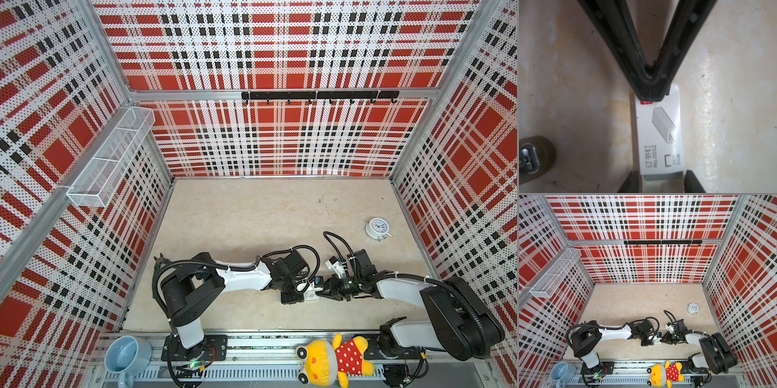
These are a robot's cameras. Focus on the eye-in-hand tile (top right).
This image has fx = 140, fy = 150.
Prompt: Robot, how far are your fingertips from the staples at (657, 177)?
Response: 0.005 meters

